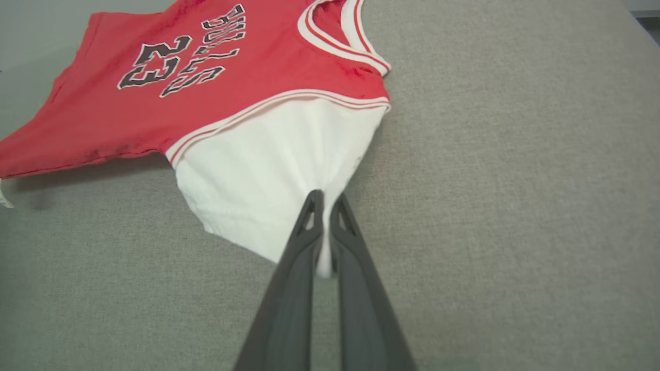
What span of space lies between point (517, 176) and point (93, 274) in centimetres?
35.3

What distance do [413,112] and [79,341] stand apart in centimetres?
33.7

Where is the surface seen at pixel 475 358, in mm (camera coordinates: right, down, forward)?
(90, 108, 151)

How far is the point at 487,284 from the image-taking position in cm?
16.2

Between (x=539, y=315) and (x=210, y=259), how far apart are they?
0.23 m

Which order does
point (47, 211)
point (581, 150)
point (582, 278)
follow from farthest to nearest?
point (47, 211), point (581, 150), point (582, 278)

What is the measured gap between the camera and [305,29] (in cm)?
25.2

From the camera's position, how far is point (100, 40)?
0.30m

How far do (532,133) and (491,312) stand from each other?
136 mm

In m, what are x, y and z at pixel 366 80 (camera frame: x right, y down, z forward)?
(0.032, -0.088, 0.216)

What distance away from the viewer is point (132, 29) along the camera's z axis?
0.30m

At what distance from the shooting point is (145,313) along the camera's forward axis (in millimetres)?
193

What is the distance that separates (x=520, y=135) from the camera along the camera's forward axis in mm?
192

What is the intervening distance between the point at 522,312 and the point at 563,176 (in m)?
0.10

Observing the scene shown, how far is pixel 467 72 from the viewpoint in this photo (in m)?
0.22

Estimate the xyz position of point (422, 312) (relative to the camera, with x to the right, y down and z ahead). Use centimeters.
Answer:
(6.1, 8.5, 16.4)

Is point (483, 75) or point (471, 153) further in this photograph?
point (483, 75)

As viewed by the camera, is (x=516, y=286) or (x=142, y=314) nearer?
(x=516, y=286)

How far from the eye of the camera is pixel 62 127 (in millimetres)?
247

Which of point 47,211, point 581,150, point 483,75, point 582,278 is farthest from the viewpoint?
point 47,211

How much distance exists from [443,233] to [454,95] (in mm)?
119

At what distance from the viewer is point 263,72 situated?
0.23 metres
